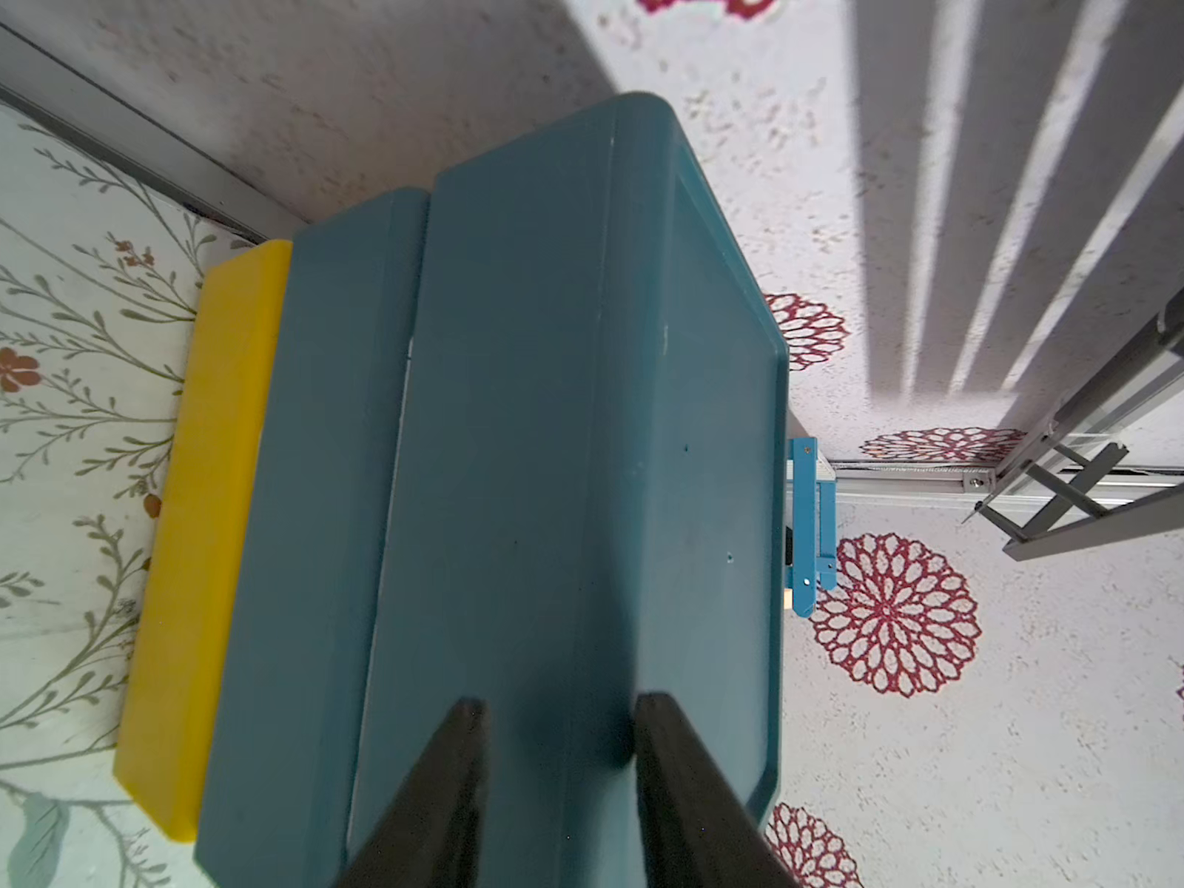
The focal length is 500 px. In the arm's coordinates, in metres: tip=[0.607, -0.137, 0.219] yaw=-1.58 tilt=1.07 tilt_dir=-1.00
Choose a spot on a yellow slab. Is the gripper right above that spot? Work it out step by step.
Yellow slab: at (207, 538)
Where the gripper would land: (574, 719)
Gap right in the picture ≈ -0.004 m
Gap up in the picture ≈ 0.021 m
Picture right, in the arm's axes = (cos(yaw), sin(yaw)) = (cos(-1.58), sin(-1.58)) = (-0.009, -1.000)
Picture up, in the arm's axes = (-sin(yaw), cos(yaw)) = (1.000, -0.009)
Move = gap right × picture right + gap up × picture up = -0.004 × (-0.009, -1.000) + 0.021 × (1.000, -0.009) = (0.021, 0.004) m
Goal = tip + move = (0.607, -0.137) + (0.021, 0.004) = (0.628, -0.133) m
Length of the move = √(0.021² + 0.004²) = 0.021 m
Lined up (within 0.02 m)? 0.021 ≥ 0.02, so no
